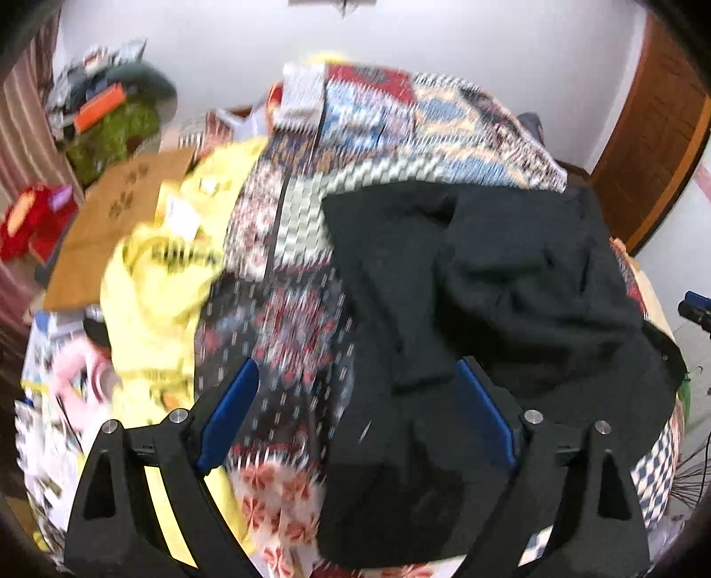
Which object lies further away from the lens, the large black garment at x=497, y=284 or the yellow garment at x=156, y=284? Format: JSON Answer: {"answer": "yellow garment"}
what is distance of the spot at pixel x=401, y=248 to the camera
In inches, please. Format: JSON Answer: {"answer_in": 11.6}
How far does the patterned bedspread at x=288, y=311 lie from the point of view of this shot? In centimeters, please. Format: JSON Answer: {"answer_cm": 25.6}
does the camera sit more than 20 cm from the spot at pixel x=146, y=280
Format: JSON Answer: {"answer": true}
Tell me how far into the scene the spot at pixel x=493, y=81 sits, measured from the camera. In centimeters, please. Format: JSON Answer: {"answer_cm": 107.2}
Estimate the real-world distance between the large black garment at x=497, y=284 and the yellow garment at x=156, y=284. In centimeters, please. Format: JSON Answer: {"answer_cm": 34.7}
